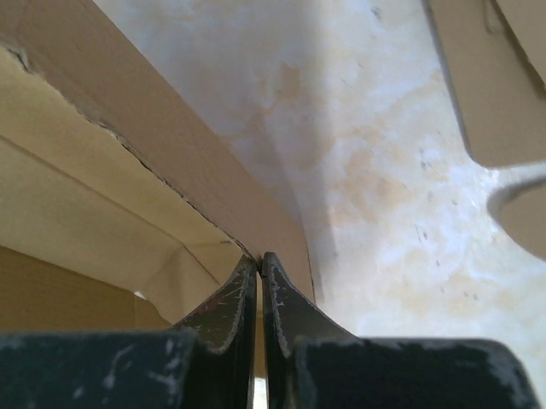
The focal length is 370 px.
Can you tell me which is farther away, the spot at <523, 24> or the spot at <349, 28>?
The spot at <349, 28>.

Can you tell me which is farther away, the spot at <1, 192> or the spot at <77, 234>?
The spot at <77, 234>.

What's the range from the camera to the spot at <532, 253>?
19.7 centimeters.

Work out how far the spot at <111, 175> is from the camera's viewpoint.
18.6 centimeters.

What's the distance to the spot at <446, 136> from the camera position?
19.5 centimeters.

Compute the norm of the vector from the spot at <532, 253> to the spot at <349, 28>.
15.5 centimeters.

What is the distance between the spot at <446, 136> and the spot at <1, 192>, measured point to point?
21.9 centimeters.

